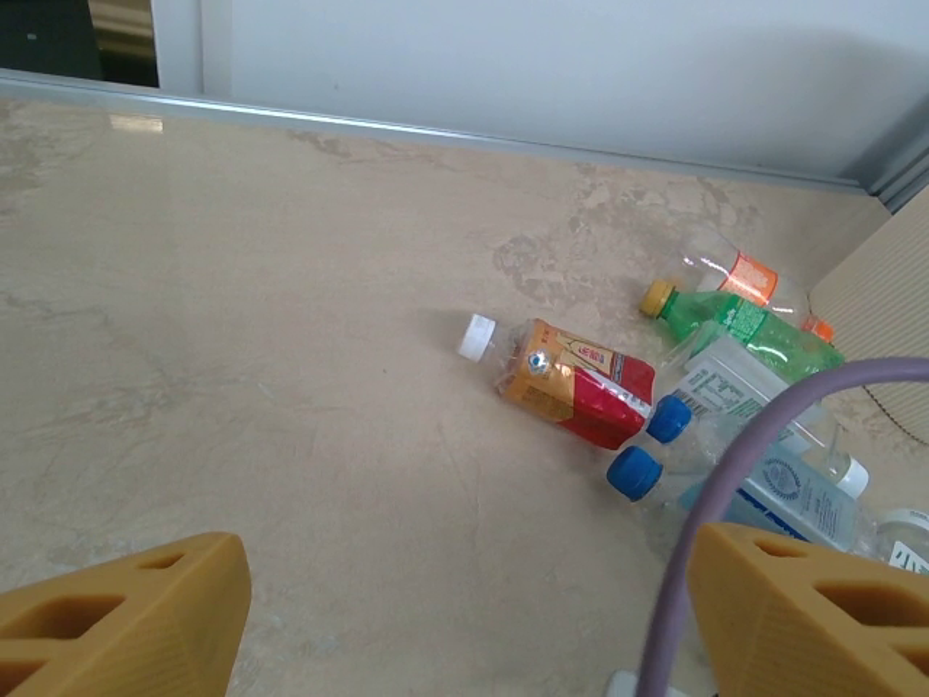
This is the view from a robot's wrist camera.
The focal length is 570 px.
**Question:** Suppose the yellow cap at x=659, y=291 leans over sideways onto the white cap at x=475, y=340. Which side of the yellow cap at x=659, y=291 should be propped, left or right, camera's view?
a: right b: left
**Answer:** b

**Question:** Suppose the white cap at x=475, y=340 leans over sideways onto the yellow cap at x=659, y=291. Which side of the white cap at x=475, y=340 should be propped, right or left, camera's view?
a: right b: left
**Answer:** a

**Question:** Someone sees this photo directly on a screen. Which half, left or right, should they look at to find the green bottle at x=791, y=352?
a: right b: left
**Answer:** a

